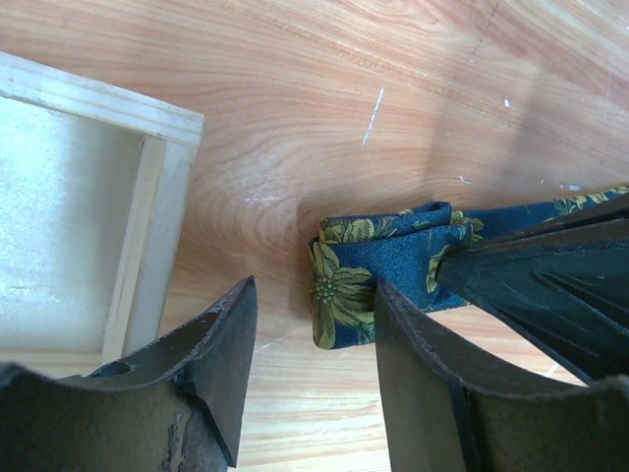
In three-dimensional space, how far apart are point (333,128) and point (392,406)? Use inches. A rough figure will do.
Roughly 4 inches.
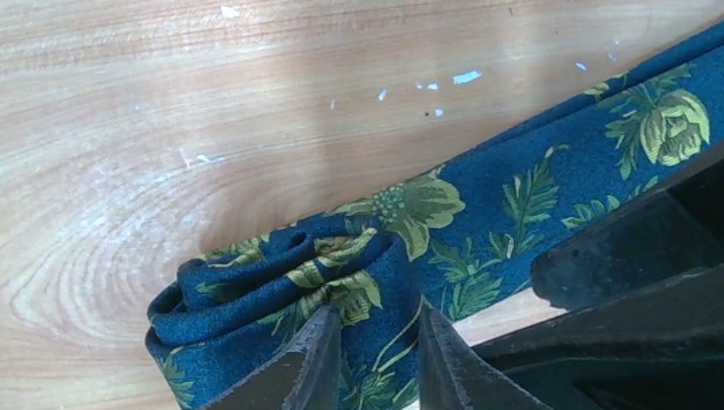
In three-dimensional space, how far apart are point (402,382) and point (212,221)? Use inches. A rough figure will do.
Roughly 3 inches.
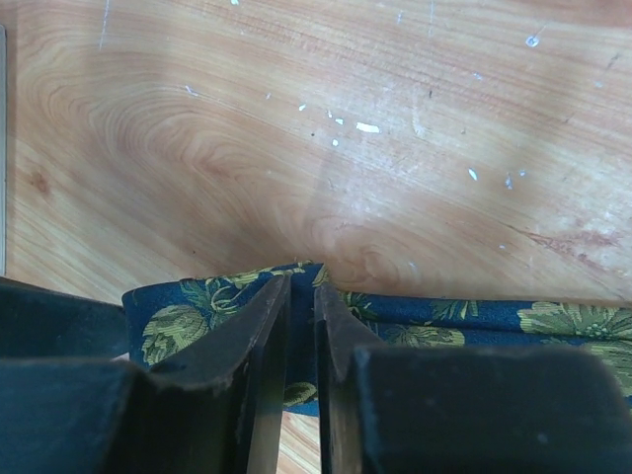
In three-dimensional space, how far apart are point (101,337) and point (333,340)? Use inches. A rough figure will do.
Roughly 5 inches.
